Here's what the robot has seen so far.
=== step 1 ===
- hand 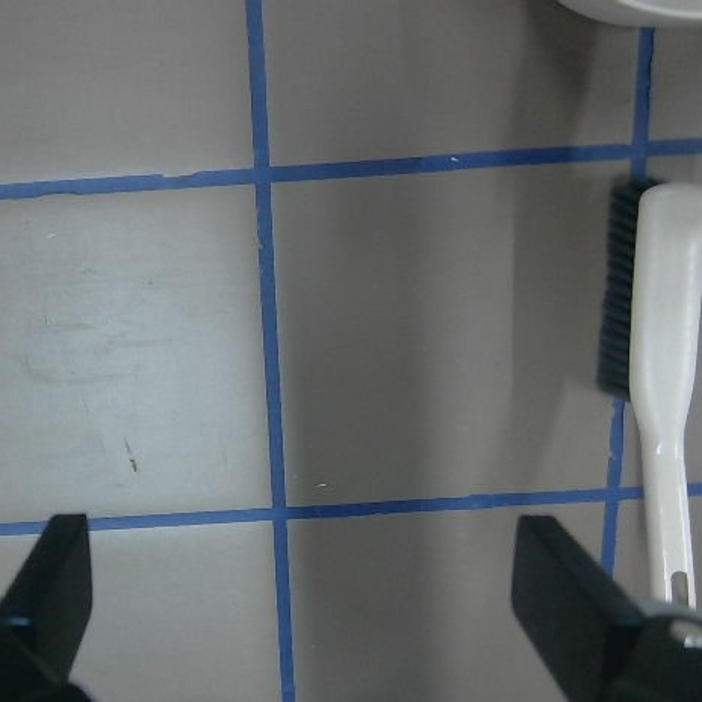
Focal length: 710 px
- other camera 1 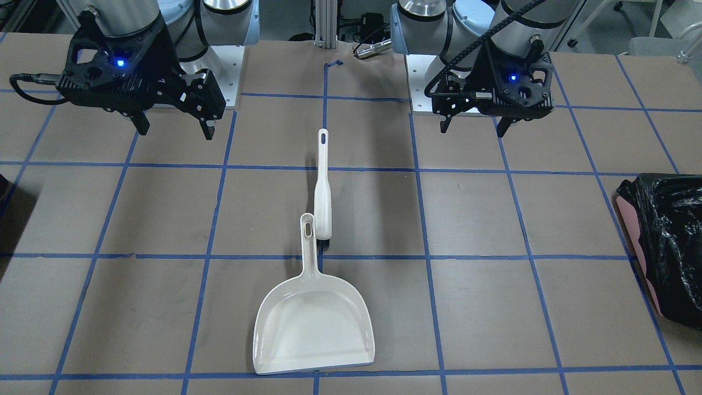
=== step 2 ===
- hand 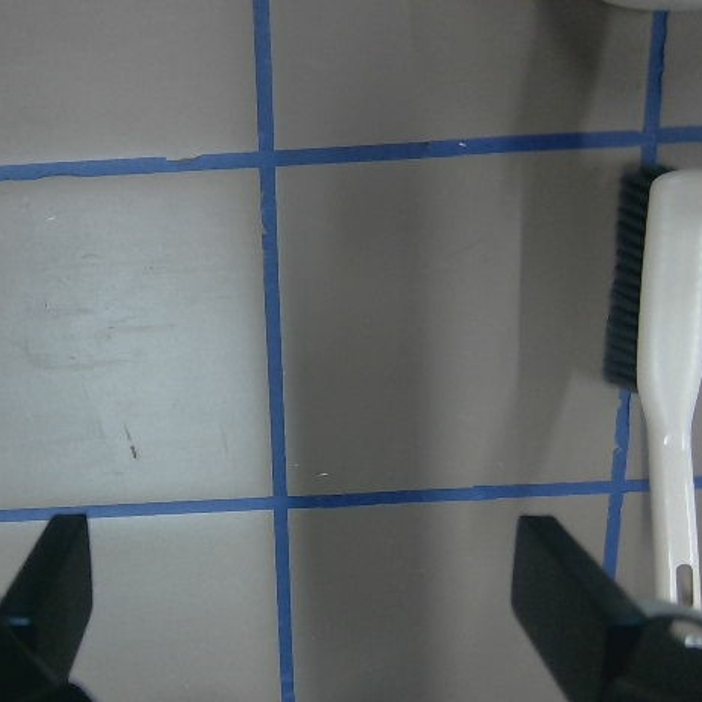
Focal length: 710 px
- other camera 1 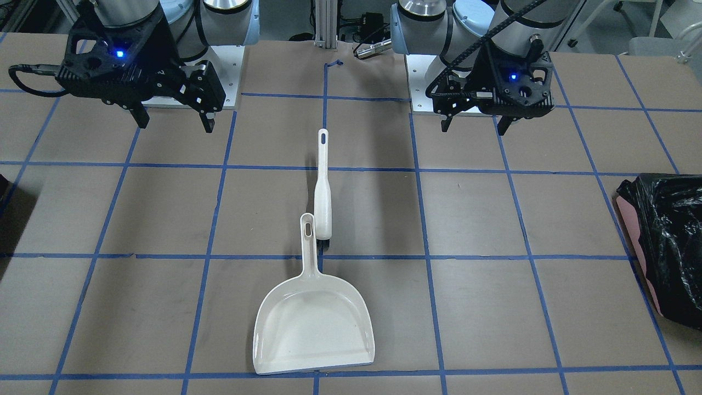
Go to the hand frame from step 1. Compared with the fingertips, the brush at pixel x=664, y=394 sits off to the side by 232 millimeters to the right.
